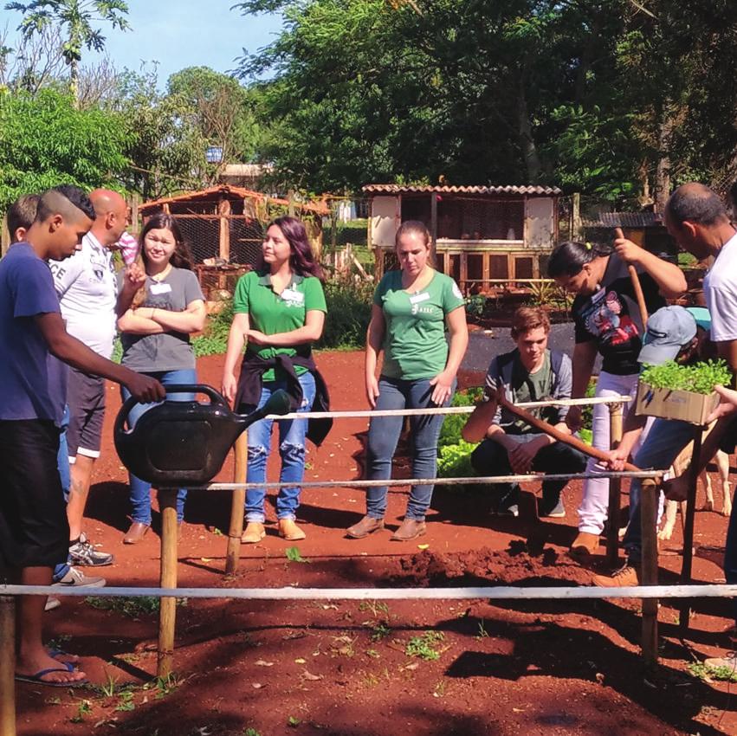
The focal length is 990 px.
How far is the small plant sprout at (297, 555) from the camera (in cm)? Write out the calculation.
Opposite edges: (286, 557), (305, 557)
Real size ≈ 10.4 cm
Size in pixels = 305 − 286 = 19 px
Depth = focal length × real size ÷ size in pixels = 990 × 10.4 ÷ 19 = 541.9 cm
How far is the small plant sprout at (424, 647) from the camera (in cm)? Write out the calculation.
Opposite edges: (405, 645), (443, 645)
Real size ≈ 15.7 cm
Size in pixels = 443 − 405 = 38 px
Depth = focal length × real size ÷ size in pixels = 990 × 15.7 ÷ 38 = 409.0 cm
